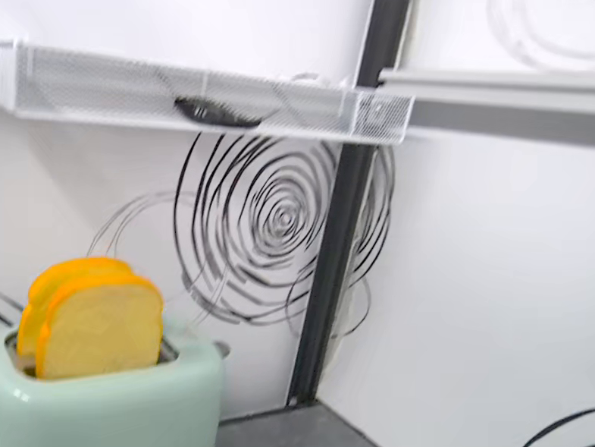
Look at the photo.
Query: Can you tell how far the point at 17,382 is from the camera (centimeters)?
Result: Estimated at 33.9 cm.
Query: the depth at the point at 338,244 (centimeters)?
Result: I'd estimate 76.0 cm.
Query: Give the 3D distance separating the point at 17,382 and the point at 139,243. (Unit: centimeters)
Result: 25.7 cm or so.
Query: Estimate how far the point at 518,205 lies from the point at 549,334 in the physical scene. (Unit: centimeters)
Result: Around 13.0 cm.
Query: Compare the depth of the point at 288,366 and the point at 549,334. Which is farther?
Result: Farther: the point at 288,366
Query: Find the depth of the point at 584,291. (Unit: centimeters)
Result: It's about 60.7 cm away.
